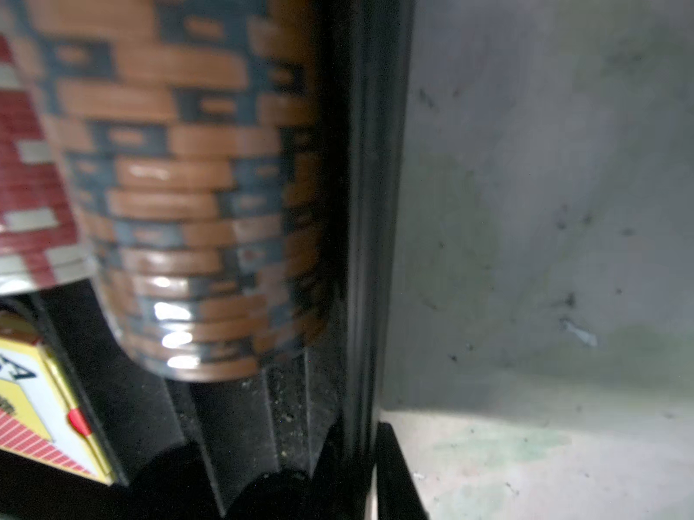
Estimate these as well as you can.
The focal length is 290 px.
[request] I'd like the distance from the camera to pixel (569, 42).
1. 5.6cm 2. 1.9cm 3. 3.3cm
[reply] 1.
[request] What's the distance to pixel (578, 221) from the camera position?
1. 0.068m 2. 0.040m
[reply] 1.
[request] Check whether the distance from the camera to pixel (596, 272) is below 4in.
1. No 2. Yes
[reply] 2.
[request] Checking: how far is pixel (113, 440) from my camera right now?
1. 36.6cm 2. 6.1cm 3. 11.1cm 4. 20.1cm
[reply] 3.
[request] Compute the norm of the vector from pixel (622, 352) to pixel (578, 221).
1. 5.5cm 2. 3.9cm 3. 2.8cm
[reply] 2.
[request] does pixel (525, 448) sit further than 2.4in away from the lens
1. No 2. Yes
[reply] 2.
